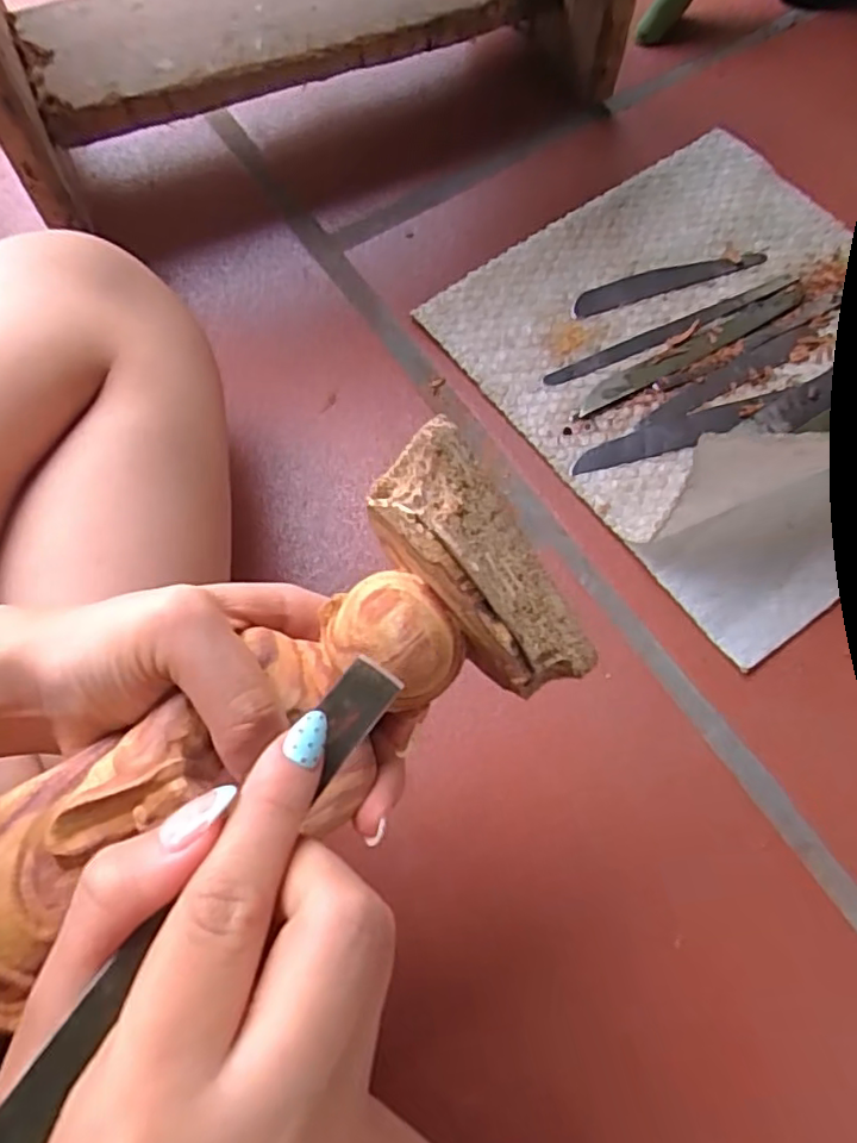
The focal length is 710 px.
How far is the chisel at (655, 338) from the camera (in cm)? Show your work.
Endpoints: (543, 385), (790, 280)
Physical span ≈ 17.6 cm
Span in the image = √((790 - 543)² + (385 - 280)²) = 268 px
Depth = focal length × physical span / span in the image = 710 × 17.6 / 268 = 46.6 cm
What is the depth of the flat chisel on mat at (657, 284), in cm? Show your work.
Endpoints: (572, 311), (764, 253)
Physical span ≈ 13.6 cm
Span in the image = √((764 - 572)² + (311 - 253)²) = 201 px
Depth = focal length × physical span / span in the image = 710 × 13.6 / 201 = 48.0 cm
